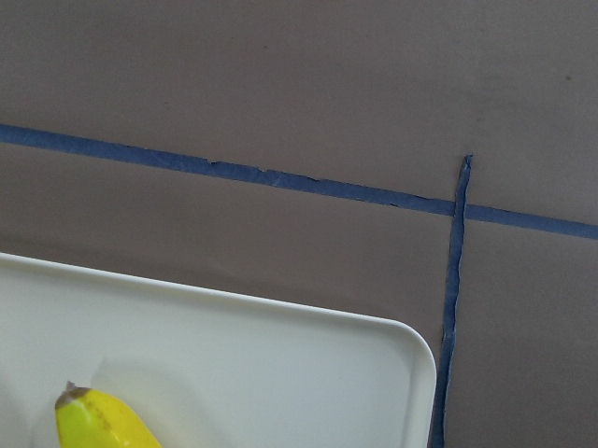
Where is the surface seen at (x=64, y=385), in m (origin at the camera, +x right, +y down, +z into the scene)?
(-0.127, 0.086, 0.234)

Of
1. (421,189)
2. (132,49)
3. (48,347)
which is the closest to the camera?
(48,347)

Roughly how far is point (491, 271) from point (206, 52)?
0.232 m

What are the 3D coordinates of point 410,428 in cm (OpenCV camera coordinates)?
(6.9, 12.5, 26.8)

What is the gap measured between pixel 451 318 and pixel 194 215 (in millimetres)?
177

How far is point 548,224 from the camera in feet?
0.999

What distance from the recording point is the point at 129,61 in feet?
0.838

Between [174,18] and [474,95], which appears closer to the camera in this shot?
[174,18]

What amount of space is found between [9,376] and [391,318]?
0.714 ft

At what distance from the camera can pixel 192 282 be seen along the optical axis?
25.3 cm

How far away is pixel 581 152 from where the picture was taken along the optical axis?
1.031 feet

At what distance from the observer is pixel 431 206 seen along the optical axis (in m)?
0.287

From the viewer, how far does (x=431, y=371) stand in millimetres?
268

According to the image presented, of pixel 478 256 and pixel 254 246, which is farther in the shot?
pixel 478 256

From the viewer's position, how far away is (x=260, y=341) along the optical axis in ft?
0.842

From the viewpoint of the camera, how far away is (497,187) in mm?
298

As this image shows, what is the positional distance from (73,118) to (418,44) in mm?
223

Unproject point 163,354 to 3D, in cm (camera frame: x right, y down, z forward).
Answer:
(-7.7, 7.2, 24.5)

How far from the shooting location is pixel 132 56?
256 millimetres

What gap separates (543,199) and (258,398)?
235mm

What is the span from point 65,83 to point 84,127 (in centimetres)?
2.7

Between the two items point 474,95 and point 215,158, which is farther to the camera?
point 474,95

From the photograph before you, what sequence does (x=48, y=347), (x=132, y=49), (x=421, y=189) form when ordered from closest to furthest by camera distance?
(x=48, y=347), (x=132, y=49), (x=421, y=189)
